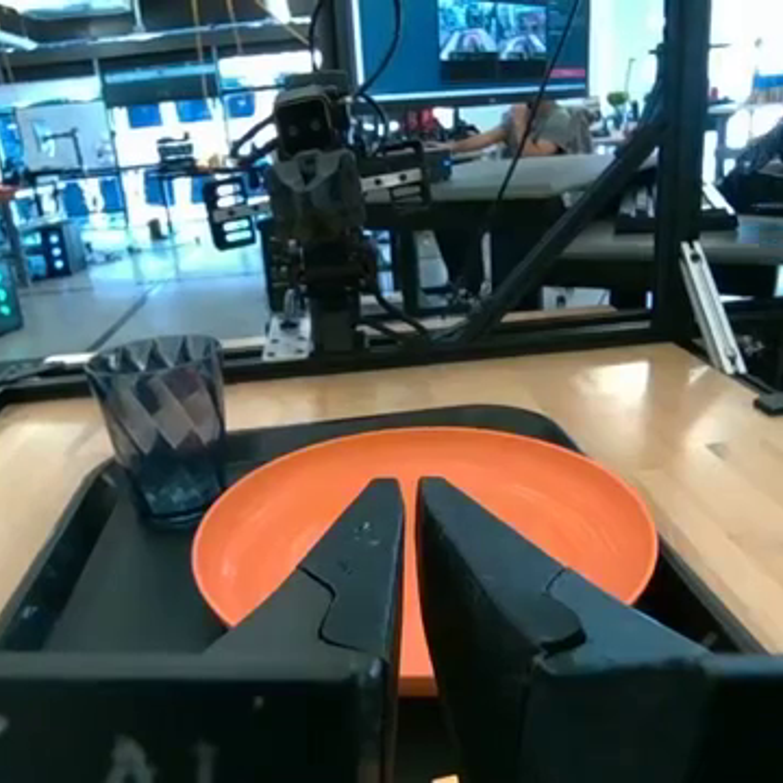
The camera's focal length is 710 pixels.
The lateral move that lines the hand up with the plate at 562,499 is 12.2 centimetres to the right.
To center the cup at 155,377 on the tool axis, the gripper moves 13.4 centimetres to the left and 8.6 centimetres down.
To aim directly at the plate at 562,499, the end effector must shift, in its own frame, down.
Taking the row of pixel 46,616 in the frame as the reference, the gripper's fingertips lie above it.
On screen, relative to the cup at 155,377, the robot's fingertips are lower.
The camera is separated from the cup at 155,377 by 45.2 centimetres.
